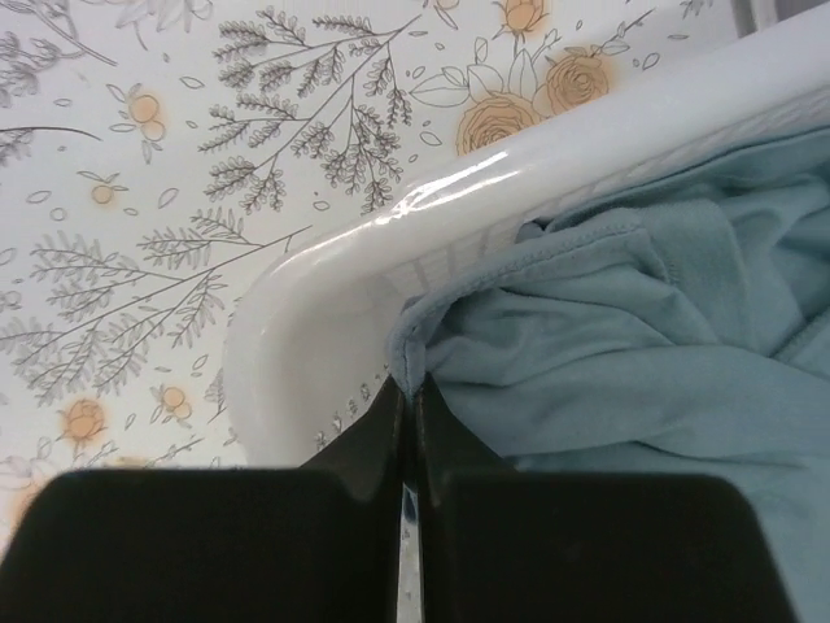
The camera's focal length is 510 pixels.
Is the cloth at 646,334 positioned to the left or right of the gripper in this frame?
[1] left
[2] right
[2]
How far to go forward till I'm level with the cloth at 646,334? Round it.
0.03 metres
